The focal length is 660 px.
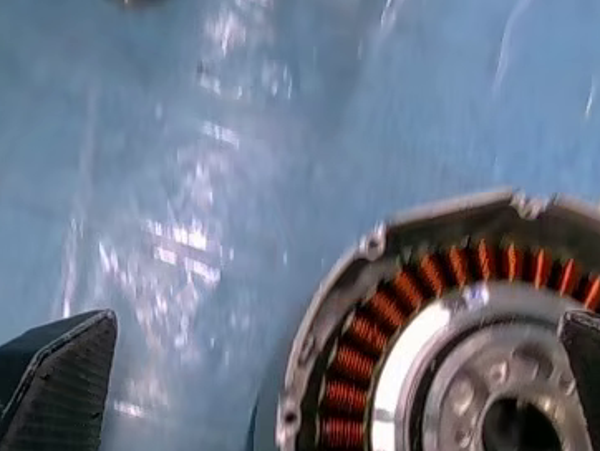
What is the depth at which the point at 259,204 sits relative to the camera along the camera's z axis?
0.144m

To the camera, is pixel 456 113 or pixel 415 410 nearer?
pixel 415 410

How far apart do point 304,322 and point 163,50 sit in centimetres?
7.9

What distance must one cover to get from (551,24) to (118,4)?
0.384ft

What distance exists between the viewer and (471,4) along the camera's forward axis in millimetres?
186

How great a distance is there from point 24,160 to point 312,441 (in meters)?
0.081

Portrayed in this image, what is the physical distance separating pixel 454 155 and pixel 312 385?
0.262ft

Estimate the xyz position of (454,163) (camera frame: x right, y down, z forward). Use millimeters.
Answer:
(37, -15, 163)

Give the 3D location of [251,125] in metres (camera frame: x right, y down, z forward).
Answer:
(-0.011, -0.023, 0.152)

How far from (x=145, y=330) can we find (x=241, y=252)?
2.6 centimetres

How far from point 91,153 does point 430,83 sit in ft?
0.283

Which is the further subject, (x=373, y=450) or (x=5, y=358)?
(x=373, y=450)

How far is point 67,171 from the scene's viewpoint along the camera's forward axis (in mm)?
135

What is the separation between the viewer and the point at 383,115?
16.4 centimetres

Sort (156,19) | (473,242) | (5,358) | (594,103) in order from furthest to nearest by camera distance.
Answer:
(594,103) > (156,19) > (473,242) > (5,358)

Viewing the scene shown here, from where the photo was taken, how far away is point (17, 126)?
136mm

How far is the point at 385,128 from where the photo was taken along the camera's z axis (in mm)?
162

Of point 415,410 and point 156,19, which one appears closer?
point 415,410

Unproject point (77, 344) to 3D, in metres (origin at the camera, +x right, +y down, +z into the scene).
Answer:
(-0.029, 0.015, 0.083)

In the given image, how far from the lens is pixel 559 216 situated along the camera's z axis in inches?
5.01

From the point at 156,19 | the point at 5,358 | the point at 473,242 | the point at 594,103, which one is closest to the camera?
the point at 5,358

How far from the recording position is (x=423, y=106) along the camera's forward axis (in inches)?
6.60

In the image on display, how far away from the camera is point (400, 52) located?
0.173m
